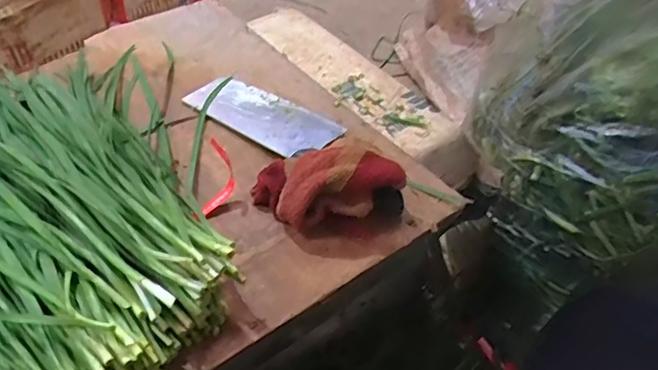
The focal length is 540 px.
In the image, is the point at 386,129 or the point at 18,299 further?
the point at 386,129

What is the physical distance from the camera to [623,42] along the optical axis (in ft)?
1.836

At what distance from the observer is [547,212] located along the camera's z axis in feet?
2.210

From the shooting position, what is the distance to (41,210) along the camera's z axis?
0.420 meters

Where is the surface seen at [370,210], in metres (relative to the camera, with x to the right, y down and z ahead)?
(0.037, 0.022, 0.482)

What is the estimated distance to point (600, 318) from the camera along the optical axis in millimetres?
692

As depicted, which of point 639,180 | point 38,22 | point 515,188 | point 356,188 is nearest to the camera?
point 356,188

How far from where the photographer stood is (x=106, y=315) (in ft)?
1.223

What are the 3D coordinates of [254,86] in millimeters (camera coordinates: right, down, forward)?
(-90, -119, 657)

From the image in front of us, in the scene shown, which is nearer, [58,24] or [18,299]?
[18,299]

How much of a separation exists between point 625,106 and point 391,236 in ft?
1.073

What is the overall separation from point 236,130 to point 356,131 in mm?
132

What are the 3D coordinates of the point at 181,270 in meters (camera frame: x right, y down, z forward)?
(-0.105, 0.061, 0.388)

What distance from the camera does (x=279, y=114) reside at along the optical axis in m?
0.617

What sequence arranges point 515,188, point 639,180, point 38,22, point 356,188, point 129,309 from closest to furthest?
point 129,309 < point 356,188 < point 639,180 < point 515,188 < point 38,22

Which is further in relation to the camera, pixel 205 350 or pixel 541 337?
pixel 541 337

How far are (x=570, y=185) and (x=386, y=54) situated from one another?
937mm

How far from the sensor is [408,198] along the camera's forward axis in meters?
0.533

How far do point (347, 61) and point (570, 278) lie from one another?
404mm

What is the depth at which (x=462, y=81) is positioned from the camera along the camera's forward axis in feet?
4.424

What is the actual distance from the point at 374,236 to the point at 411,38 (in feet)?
3.725

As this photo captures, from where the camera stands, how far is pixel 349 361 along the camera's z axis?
0.763 metres

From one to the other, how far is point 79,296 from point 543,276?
0.569 meters
